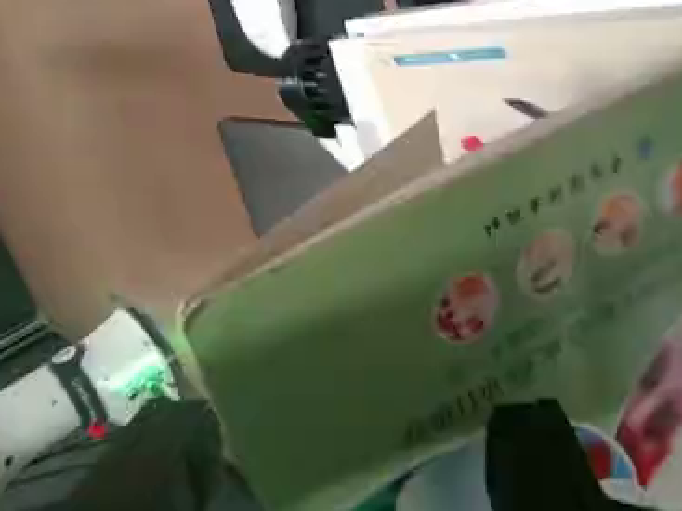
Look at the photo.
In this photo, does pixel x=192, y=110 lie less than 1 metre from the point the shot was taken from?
Yep.
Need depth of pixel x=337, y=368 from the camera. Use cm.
It's roughly 13.2 centimetres from the lens.
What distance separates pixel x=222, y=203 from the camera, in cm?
It's 77.1 centimetres away.
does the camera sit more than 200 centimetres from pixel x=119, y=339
Nope.
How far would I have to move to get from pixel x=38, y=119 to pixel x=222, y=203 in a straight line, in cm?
About 48.0 centimetres, straight-line.
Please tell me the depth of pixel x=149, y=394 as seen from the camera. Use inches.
Somewhere near 45.8 inches.
